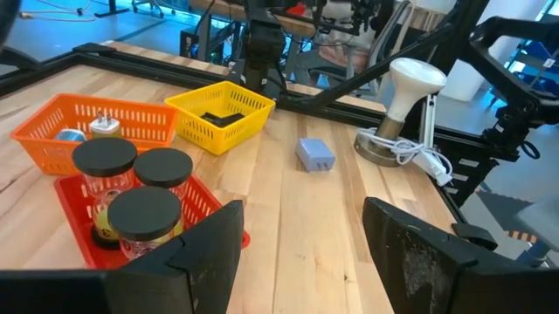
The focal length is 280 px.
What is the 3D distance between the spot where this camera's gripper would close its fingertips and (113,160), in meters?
0.183

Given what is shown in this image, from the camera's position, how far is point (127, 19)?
362.8cm

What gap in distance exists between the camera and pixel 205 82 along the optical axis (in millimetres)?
615

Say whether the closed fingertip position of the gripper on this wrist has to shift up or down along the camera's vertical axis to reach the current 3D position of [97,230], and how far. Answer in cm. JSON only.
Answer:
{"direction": "down", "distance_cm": 4.8}

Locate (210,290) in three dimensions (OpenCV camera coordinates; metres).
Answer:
(-0.018, 0.032, 0.070)

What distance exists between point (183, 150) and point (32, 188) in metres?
0.178

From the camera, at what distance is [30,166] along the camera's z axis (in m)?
0.331

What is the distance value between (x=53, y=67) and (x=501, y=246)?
7.503 ft

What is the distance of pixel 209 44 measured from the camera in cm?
191.0

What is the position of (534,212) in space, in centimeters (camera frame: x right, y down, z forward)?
(57.3, 12.0, 63.4)

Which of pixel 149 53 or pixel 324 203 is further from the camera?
pixel 149 53

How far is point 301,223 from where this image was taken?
1.160 ft

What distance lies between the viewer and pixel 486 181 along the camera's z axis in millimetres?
2372

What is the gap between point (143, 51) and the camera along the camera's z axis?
722mm

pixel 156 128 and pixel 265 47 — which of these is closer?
pixel 156 128

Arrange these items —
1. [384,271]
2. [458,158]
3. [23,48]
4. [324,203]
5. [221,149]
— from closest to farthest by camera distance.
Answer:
[384,271], [324,203], [221,149], [458,158], [23,48]

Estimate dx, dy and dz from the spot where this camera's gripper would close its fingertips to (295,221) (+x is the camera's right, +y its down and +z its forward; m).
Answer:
(0.008, 0.059, 0.244)

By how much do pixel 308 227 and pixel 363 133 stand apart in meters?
0.258

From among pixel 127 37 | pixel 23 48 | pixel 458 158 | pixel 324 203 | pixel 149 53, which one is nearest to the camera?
pixel 324 203

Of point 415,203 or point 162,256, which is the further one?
point 415,203

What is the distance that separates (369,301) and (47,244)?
0.315 meters

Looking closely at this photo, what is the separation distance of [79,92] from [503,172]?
126.09 inches

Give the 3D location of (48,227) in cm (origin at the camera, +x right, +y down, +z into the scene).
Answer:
(-22.8, 6.6, 27.4)

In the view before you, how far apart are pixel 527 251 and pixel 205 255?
1.013 metres

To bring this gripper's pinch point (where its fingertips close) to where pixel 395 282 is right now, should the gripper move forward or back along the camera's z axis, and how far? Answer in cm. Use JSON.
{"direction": "back", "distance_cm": 2.6}

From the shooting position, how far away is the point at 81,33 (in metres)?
2.906

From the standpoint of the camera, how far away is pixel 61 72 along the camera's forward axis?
533 mm
